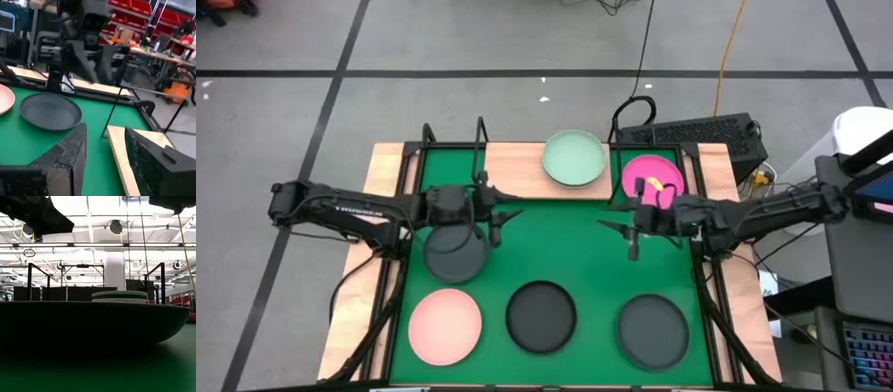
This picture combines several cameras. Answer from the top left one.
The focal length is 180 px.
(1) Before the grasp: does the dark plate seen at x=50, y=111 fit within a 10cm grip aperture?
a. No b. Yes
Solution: a.
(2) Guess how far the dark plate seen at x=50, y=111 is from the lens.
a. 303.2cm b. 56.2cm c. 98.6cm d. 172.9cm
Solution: b.
